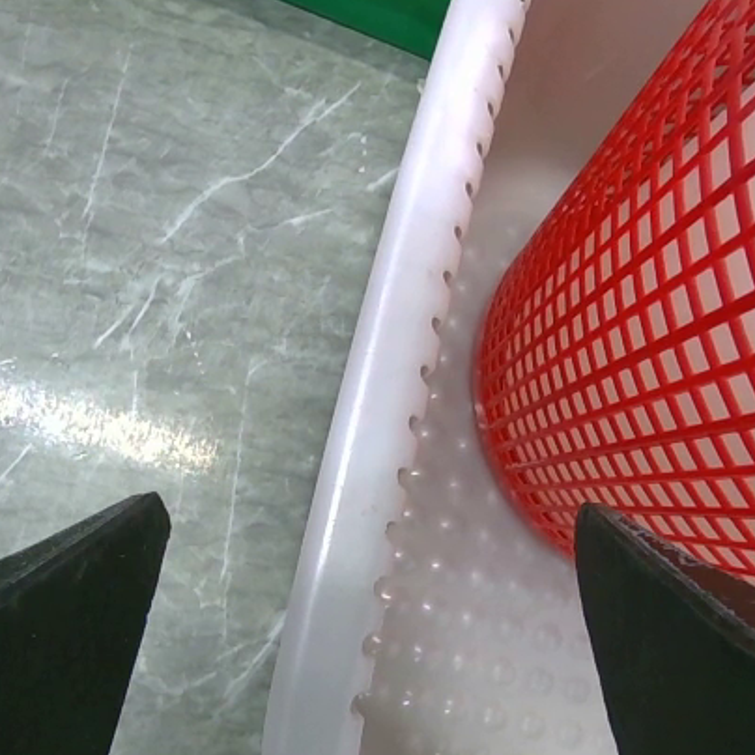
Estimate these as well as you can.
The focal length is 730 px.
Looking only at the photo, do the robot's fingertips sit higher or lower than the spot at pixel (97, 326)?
lower
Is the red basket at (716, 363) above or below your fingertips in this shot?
above
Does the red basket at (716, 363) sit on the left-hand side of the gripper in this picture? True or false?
false
